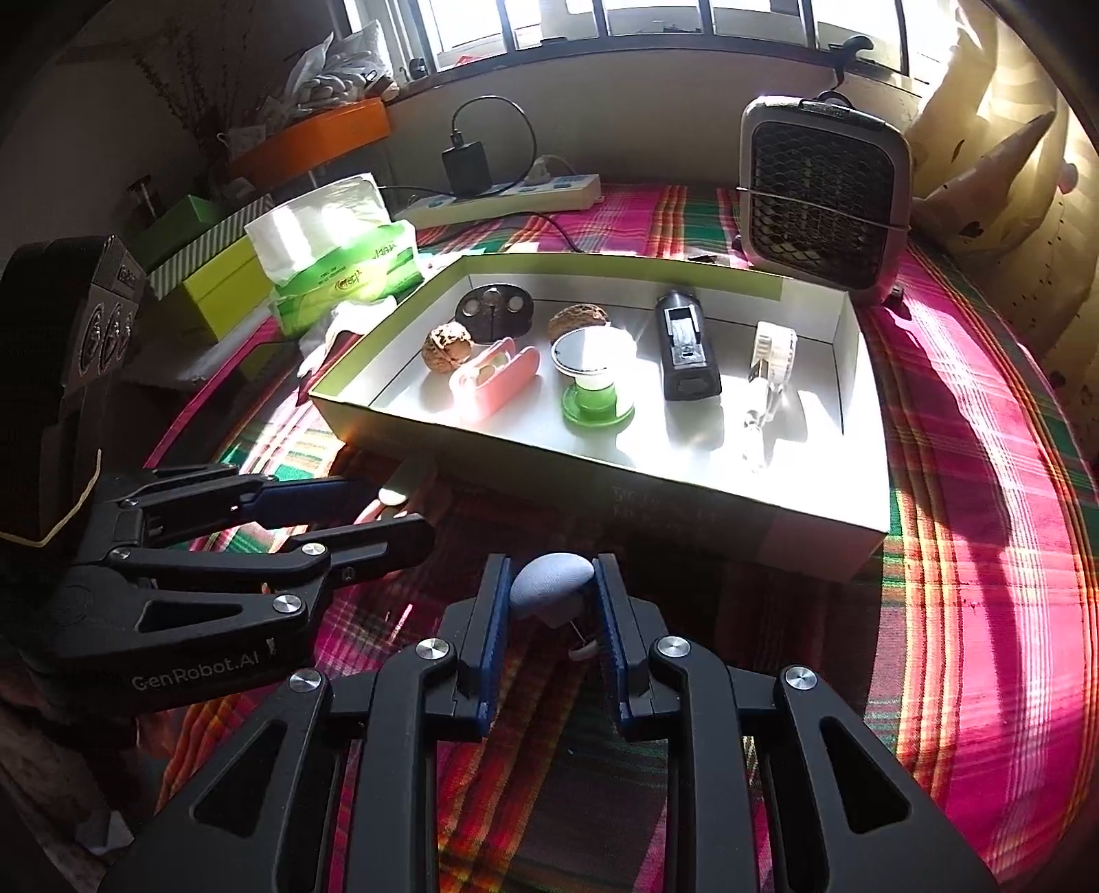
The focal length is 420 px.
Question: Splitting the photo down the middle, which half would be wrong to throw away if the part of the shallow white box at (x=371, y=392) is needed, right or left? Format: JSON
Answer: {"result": "left"}

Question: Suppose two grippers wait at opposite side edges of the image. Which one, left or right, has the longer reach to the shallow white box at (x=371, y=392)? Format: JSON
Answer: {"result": "right"}

